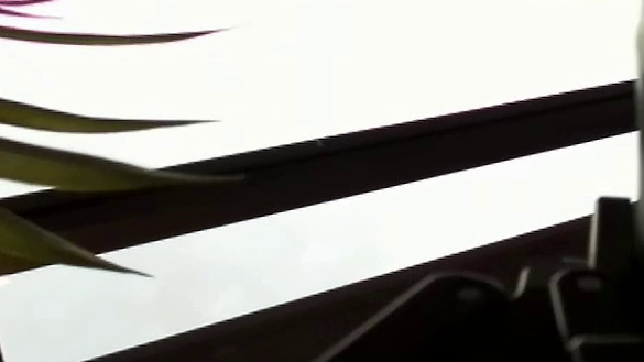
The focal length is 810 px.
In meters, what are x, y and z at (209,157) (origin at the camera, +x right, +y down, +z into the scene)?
(-0.145, -0.032, 1.127)

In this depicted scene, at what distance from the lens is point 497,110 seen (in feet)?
4.010

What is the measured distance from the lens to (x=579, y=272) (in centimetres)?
12.5

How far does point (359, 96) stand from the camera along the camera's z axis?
1.170 m

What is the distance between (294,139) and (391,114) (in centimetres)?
14.9

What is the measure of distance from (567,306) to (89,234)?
0.954m

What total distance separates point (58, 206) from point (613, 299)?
0.976 metres

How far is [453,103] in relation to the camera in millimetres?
1225

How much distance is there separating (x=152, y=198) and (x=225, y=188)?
85 mm

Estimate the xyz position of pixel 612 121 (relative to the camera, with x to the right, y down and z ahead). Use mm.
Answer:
(470, -96, 1253)

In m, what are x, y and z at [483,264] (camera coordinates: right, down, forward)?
(0.532, 0.278, 2.626)

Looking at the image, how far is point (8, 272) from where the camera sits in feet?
3.322

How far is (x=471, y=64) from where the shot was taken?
1216mm

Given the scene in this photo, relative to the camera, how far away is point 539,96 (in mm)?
1280

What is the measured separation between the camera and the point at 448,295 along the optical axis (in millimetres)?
119

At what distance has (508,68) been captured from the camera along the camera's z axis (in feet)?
4.075
